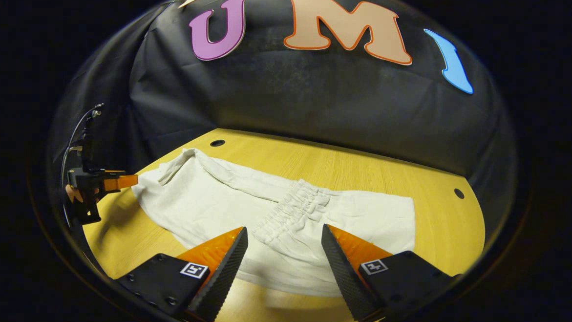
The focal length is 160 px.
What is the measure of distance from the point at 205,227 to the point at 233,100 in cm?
49.7

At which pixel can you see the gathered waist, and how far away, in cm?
(294, 204), 22.8 cm

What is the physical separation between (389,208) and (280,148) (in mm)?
371

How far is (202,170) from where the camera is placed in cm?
34.8

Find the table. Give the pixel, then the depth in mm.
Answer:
[360,170], 391 mm

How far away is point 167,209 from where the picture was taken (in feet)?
0.785

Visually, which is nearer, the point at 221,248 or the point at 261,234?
the point at 221,248

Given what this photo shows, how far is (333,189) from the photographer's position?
328 mm

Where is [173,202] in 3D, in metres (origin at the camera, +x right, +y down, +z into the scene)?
(-0.237, 0.098, 0.257)

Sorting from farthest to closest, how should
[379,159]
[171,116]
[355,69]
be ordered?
[171,116] → [379,159] → [355,69]

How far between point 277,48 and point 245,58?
0.375 feet

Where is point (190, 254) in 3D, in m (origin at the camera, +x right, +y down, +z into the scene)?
(-0.068, 0.076, 0.077)

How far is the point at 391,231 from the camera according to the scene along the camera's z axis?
180 mm

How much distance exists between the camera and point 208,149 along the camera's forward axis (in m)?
0.505

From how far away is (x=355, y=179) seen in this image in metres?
0.359

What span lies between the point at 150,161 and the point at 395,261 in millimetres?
1366

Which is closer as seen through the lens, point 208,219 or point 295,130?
point 208,219

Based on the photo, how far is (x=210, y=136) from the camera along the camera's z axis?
0.609 metres

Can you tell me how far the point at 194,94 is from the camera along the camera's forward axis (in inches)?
21.10
